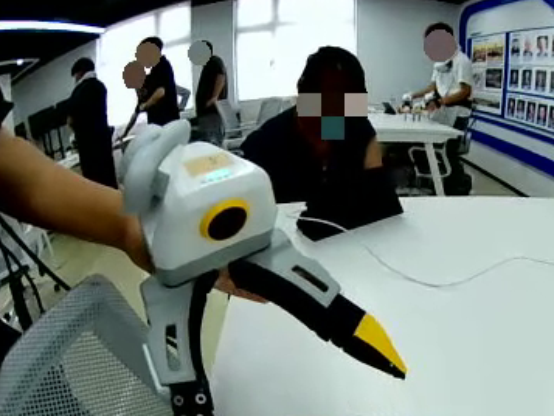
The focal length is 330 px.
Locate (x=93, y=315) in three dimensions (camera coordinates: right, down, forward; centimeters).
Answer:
(-16.8, 8.3, 24.8)

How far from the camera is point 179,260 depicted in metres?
0.168

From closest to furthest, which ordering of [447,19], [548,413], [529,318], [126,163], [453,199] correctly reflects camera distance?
[126,163] < [548,413] < [529,318] < [453,199] < [447,19]

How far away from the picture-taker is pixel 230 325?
40.1 centimetres

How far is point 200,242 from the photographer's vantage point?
0.169 metres

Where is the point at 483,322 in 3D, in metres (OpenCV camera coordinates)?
(0.252, 0.136, 0.328)

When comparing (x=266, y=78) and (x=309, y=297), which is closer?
(x=309, y=297)

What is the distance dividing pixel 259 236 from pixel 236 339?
0.226 metres

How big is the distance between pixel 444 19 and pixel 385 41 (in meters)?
0.992

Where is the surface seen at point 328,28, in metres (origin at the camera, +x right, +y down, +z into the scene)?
(0.553, -2.564, 4.133)

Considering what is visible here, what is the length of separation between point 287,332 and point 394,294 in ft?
0.521

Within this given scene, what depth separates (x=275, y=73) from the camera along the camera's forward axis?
4.440 meters

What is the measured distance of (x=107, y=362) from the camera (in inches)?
9.69

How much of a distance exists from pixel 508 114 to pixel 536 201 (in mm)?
3049

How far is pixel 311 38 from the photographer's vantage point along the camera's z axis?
4.206 metres

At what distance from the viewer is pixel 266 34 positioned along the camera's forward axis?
167.69 inches

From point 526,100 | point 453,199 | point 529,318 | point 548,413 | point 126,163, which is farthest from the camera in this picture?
point 526,100

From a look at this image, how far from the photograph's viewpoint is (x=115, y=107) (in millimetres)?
4715

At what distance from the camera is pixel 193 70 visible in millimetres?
4513

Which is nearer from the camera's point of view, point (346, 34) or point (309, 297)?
point (309, 297)

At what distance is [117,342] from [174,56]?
16.635 ft

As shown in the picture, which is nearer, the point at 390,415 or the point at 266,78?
the point at 390,415

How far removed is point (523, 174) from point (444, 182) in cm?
123.9
